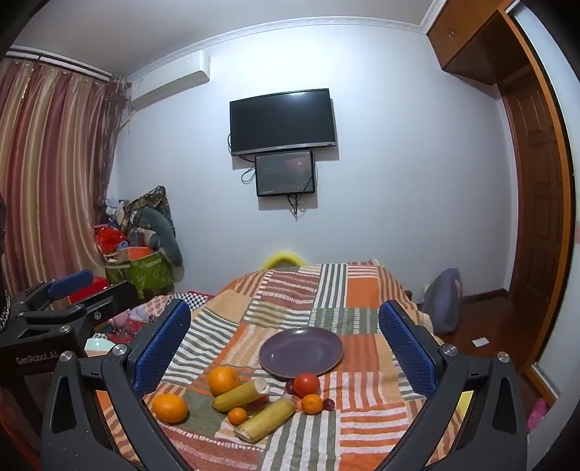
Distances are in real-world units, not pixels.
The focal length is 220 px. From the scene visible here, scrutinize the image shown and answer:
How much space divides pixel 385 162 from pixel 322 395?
4.772 feet

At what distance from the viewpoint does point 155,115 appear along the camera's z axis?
1571 millimetres

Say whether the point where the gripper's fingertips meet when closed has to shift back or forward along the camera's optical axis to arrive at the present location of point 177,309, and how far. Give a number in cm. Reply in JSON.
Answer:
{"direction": "back", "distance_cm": 2.9}

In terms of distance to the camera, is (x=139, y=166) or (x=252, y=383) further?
(x=139, y=166)

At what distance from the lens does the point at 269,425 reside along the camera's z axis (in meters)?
0.250

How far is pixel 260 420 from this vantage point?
0.828ft

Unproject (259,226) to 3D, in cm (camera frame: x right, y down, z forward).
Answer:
(-17.3, -9.4, 159.0)

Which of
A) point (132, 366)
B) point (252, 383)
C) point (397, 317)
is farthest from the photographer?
point (252, 383)

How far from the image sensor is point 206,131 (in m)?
1.527

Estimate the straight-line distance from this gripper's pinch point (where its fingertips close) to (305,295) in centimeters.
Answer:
63.8

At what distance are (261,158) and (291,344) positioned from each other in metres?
1.227

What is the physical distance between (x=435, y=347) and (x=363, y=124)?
160.0cm

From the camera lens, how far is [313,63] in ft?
4.239

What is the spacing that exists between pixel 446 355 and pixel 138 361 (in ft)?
0.396

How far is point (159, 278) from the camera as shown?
61.05 inches

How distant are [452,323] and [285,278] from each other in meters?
1.253

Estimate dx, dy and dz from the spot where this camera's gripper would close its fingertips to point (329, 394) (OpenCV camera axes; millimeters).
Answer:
(83, 244, 203)

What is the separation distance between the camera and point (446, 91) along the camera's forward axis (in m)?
1.130

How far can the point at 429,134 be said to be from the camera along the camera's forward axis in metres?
1.252

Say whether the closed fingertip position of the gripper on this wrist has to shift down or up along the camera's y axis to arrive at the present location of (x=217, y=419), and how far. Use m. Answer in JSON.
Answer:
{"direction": "down", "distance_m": 0.263}

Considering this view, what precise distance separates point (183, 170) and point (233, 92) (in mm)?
734

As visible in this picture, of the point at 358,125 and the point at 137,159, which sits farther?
the point at 137,159

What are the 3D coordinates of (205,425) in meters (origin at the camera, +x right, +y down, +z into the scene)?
(-0.128, 0.305, 0.257)

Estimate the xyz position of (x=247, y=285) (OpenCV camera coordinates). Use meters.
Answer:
(-0.125, 0.160, 0.772)

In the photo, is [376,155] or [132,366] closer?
[132,366]

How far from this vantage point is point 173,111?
153.7cm

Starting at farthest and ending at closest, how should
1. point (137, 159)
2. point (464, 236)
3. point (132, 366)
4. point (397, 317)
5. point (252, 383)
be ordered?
point (137, 159) → point (464, 236) → point (252, 383) → point (397, 317) → point (132, 366)
